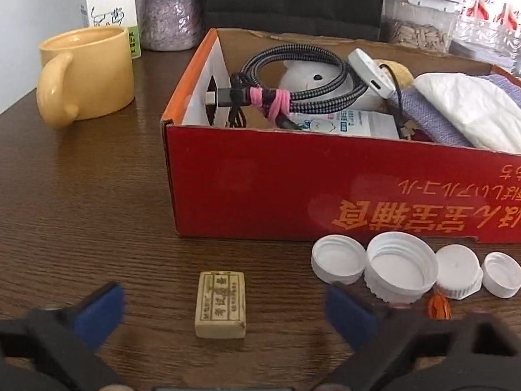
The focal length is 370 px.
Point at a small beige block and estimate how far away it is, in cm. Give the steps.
Pixel: (221, 290)
Edge pixels: (197, 305), (245, 305)
Size in pixels = 245 - 197 = 48 px
Actual size ~ 2.1 cm
Depth = focal length * actual size / size in pixels = 370 * 2.1 / 48 = 16.2 cm
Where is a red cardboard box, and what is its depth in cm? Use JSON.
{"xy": [257, 181], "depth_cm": 18.0}
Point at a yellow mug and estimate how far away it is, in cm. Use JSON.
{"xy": [86, 78], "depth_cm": 31.8}
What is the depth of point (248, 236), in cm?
20.6
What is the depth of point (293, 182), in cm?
17.9
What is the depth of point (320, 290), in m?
0.179
